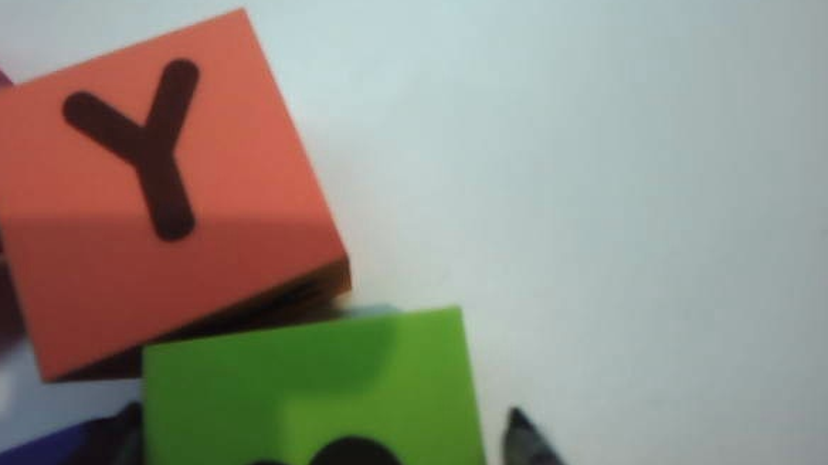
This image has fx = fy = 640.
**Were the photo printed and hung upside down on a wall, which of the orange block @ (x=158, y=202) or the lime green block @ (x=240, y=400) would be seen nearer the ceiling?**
The lime green block.

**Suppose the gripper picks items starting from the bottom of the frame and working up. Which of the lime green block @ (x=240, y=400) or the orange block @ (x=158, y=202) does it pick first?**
The lime green block.

